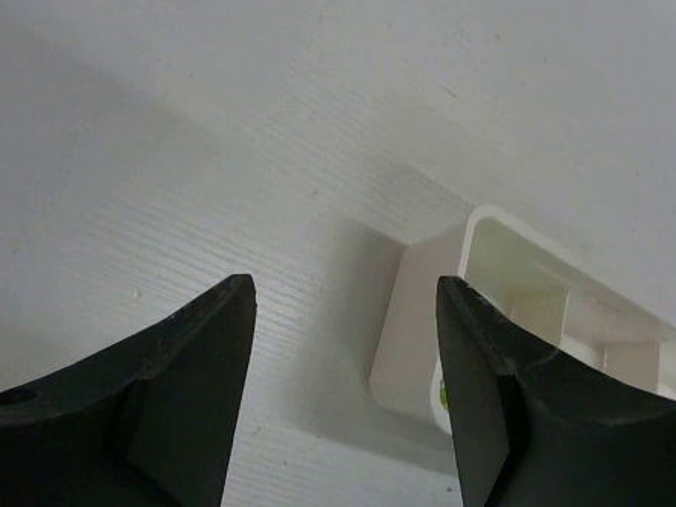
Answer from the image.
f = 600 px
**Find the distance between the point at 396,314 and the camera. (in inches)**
Close to 11.1 in.

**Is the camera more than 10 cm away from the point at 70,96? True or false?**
true

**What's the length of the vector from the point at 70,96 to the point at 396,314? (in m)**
I'd say 0.166 m.

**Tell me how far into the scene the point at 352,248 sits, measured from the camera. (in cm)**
29.2 cm or so.

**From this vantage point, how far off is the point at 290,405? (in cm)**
Looks like 26.4 cm.

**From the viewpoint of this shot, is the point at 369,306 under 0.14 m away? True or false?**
false

